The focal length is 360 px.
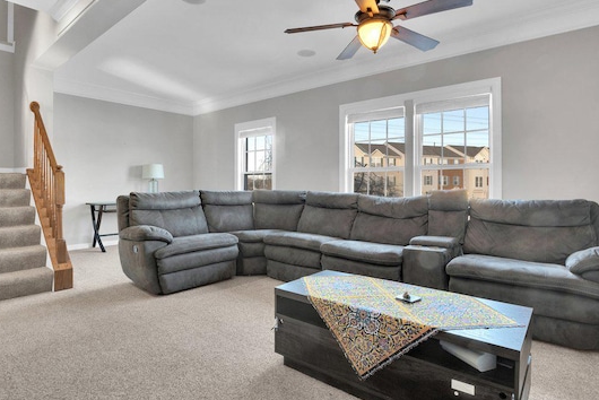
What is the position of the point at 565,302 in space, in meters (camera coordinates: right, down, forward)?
(1.77, 0.68, 2.43)

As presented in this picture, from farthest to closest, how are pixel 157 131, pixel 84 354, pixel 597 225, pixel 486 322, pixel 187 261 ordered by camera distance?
pixel 157 131, pixel 187 261, pixel 597 225, pixel 84 354, pixel 486 322

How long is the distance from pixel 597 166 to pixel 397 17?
8.08ft

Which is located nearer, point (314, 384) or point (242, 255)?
point (314, 384)

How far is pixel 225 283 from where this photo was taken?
13.0 feet

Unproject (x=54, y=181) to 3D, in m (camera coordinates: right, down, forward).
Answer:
(-2.57, -0.20, 3.72)

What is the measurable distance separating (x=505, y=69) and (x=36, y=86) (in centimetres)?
567

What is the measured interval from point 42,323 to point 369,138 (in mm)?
4160

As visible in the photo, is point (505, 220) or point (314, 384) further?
point (505, 220)

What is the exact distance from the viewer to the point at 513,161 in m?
3.86

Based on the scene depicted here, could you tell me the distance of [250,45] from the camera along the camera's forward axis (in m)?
4.41

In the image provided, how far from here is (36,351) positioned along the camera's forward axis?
7.50ft

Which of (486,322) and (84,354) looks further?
(84,354)

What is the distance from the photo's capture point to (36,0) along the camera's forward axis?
3509 mm

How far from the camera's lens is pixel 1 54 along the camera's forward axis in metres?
5.06

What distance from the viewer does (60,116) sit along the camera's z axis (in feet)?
18.7

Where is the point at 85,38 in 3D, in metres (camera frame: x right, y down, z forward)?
(-2.26, -1.70, 3.72)

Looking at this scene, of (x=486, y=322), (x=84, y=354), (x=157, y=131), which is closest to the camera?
(x=486, y=322)

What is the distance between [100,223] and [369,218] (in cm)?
451

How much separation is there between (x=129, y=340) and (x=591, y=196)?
419cm

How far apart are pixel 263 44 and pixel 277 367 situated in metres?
3.69

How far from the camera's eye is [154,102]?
267 inches

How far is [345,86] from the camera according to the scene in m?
5.14
